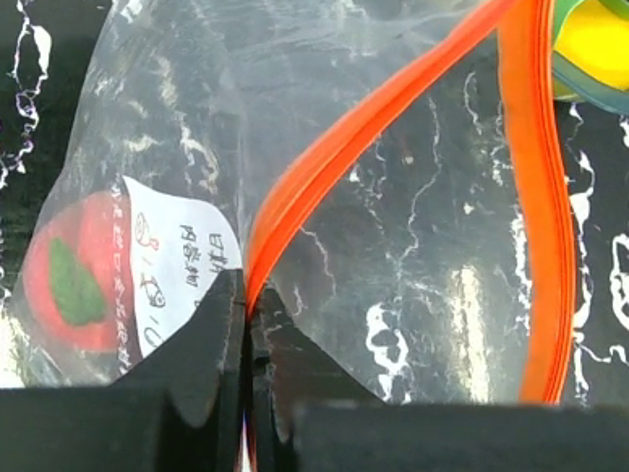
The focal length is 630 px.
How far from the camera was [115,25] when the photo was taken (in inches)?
13.83

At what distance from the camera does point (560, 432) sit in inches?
1.43

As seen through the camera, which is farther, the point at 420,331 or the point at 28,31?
the point at 420,331

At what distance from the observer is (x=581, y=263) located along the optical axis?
423 millimetres

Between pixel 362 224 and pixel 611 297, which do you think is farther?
pixel 611 297

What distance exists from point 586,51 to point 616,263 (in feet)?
0.478

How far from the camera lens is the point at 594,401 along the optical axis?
420mm

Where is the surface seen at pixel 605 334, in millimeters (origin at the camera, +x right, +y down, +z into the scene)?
(186, 63, 425)

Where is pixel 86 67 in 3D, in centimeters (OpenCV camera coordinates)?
(-13.0, -9.6, 34.7)

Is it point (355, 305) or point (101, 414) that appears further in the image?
point (355, 305)

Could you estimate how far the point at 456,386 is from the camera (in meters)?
0.404

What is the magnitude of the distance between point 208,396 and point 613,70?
0.362 m

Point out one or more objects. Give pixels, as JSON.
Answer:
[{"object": "zip-top bag", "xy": [273, 60]}, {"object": "red toy fruit", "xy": [70, 279]}]

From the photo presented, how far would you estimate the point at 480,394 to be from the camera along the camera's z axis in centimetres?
40.6

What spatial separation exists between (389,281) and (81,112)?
0.688 ft

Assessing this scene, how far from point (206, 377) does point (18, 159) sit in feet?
0.967

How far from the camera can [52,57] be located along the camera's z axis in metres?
0.342

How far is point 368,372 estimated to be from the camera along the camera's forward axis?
390 millimetres
